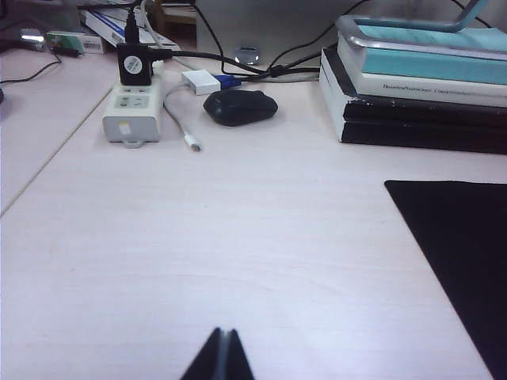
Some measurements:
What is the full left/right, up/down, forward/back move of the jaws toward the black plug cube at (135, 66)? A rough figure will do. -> 14 centimetres to the left, then 0 centimetres up, then 38 centimetres forward
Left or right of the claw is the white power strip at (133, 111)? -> left
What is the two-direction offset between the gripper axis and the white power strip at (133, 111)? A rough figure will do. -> 13 centimetres to the left, then 3 centimetres down
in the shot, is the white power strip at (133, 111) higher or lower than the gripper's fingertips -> higher
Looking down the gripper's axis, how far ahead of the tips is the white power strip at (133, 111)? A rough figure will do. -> 31 centimetres
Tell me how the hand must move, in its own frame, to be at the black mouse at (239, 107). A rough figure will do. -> 2 centimetres to the left, then 4 centimetres down, then 37 centimetres forward
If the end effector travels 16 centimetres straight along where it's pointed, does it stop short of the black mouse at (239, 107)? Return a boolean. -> true
